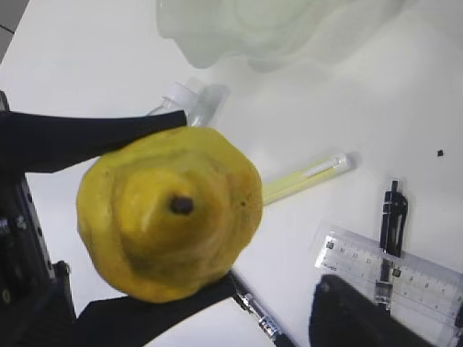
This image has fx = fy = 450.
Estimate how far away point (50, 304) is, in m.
0.10
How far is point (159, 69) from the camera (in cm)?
52.3
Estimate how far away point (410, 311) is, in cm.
31.6
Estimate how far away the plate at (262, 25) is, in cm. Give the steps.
Real size ≈ 20.5 cm
Edges: (158, 31), (375, 31)
Size in pixels = 375 - 158 = 217 px
Depth = focal length × real size / size in pixels = 450 × 20.5 / 217 = 42.5 cm
